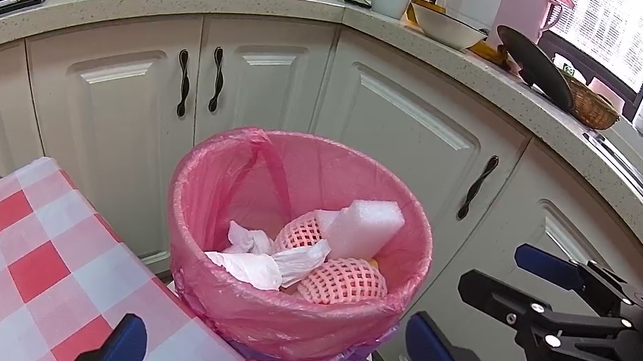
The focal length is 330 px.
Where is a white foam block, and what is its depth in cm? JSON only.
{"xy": [365, 225], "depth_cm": 29.4}
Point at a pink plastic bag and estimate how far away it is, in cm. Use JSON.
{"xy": [255, 177], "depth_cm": 38.9}
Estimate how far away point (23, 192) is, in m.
0.320
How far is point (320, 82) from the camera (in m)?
0.686
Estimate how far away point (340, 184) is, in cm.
39.2
